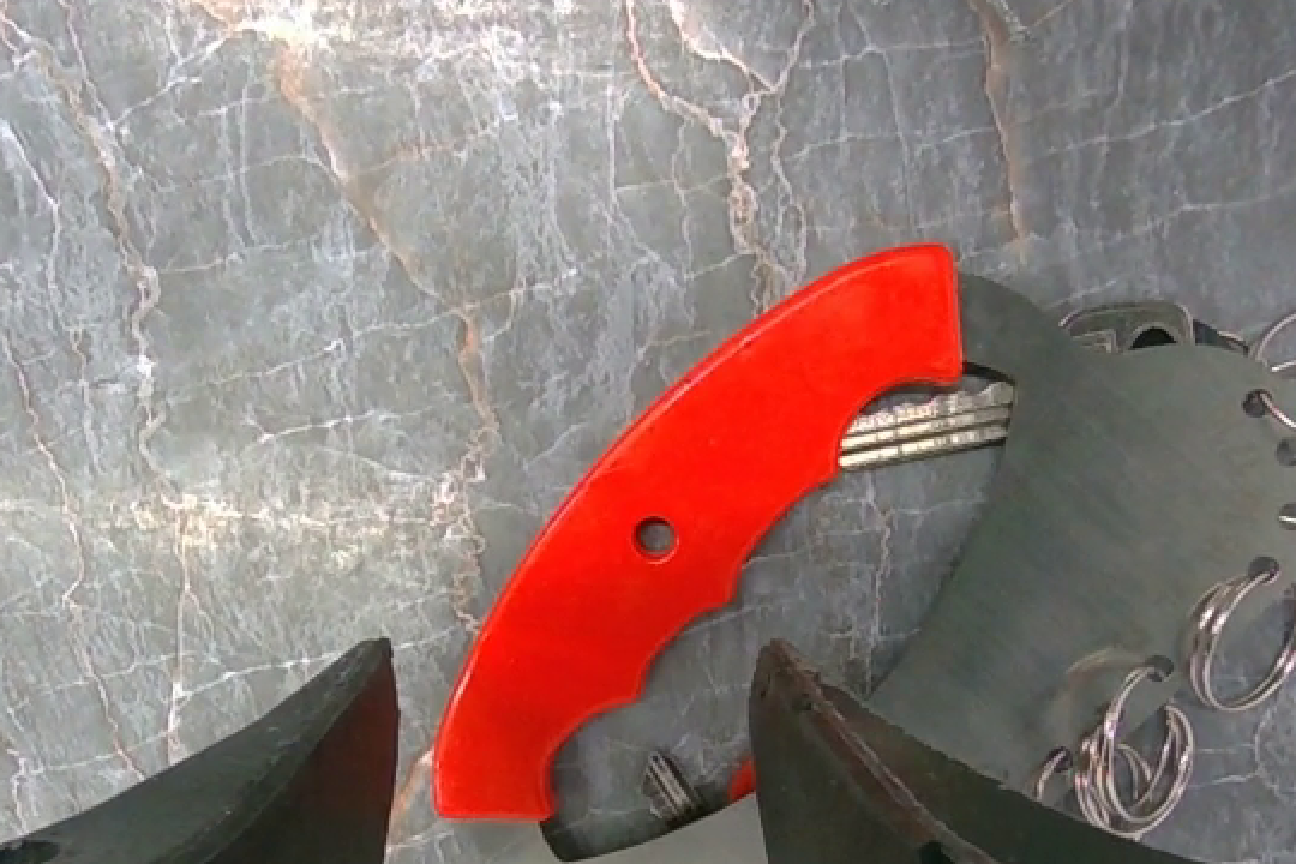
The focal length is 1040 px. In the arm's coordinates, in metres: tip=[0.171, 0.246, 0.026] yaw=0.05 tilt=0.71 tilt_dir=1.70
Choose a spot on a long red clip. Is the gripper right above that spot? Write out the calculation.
Long red clip: at (661, 522)
Going straight down, the gripper lands at: (579, 631)
Gap right in the picture ≈ 0.013 m
Gap up in the picture ≈ 0.017 m
Picture right, in the arm's axes = (cos(yaw), sin(yaw)) = (cos(0.05), sin(0.05)) = (0.999, 0.050)
Picture up, in the arm's axes = (-sin(yaw), cos(yaw)) = (-0.050, 0.999)
Move = gap right · picture right + gap up · picture up = 0.013 · (0.999, 0.050) + 0.017 · (-0.050, 0.999) = (0.012, 0.018) m
Goal = tip + move = (0.171, 0.246) + (0.012, 0.018) = (0.183, 0.264) m
Distance to move = √(0.012² + 0.018²) = 0.022 m
Lined up (within 0.02 m)? 0.022 ≥ 0.02, so no
